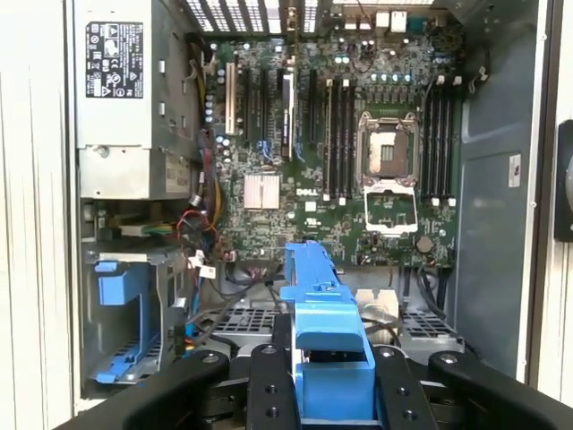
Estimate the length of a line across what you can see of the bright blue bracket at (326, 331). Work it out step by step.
Physical span: about 2.0 cm
Opposite edges: (295, 337), (363, 326)
Span in pixels = sqrt((363 - 295)^2 + (337 - 326)^2) = 69 px
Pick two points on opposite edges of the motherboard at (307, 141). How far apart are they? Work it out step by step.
Physical span: about 30.7 cm
Opposite edges: (215, 139), (457, 145)
Span in pixels = sqrt((457 - 215)^2 + (145 - 139)^2) = 242 px
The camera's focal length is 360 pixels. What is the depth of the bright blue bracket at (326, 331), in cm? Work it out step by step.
Depth = focal length * physical span / span in pixels = 360 * 2.0 / 69 = 10.4 cm
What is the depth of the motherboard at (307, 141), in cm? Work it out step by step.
Depth = focal length * physical span / span in pixels = 360 * 30.7 / 242 = 45.7 cm
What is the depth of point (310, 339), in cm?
10.1
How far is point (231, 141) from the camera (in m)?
0.45
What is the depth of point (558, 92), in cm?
30.4
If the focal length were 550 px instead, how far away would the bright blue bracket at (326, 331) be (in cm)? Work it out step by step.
Depth = focal length * physical span / span in pixels = 550 * 2.0 / 69 = 15.9 cm
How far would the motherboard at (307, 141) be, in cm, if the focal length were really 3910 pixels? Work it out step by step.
Depth = focal length * physical span / span in pixels = 3910 * 30.7 / 242 = 496.0 cm
